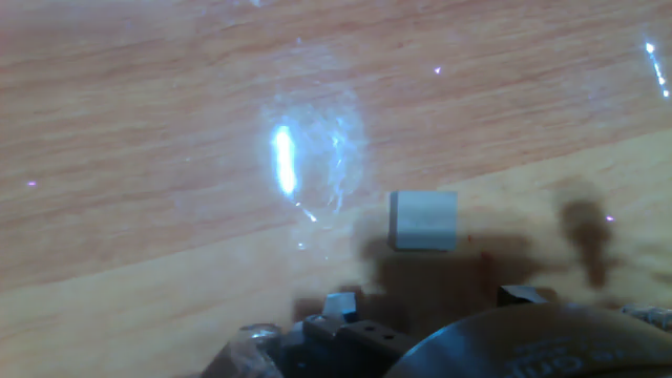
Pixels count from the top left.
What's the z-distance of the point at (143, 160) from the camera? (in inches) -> 10.0 in.
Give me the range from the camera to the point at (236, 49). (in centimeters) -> 25.5 cm.
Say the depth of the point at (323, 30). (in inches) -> 10.1 in.
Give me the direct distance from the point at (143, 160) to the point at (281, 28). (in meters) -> 0.102 m.
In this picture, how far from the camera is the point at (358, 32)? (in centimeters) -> 25.6 cm.
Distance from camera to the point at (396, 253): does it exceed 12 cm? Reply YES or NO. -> YES.
